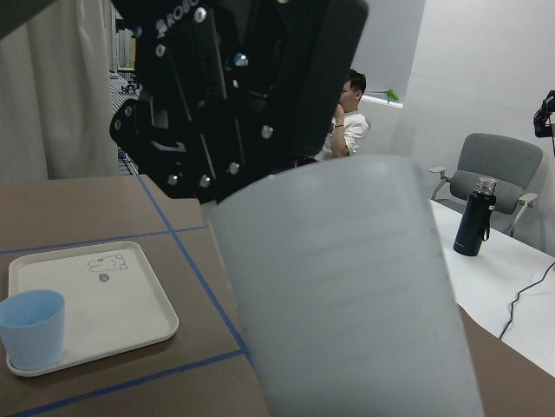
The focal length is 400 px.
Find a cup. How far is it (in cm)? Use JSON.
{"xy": [31, 314], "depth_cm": 52.4}
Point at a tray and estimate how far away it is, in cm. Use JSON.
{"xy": [120, 312], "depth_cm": 63.1}
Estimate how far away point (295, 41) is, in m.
0.148
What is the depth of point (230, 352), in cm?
57.6
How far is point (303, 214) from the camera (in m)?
0.138
